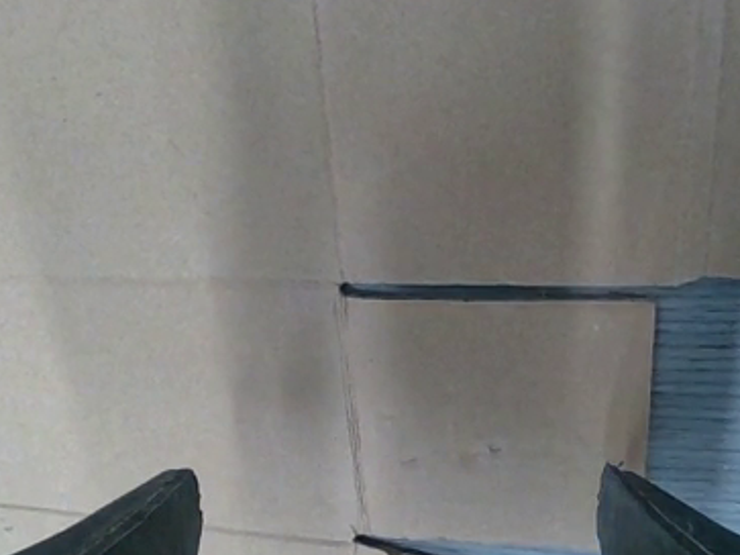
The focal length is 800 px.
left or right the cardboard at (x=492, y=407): right
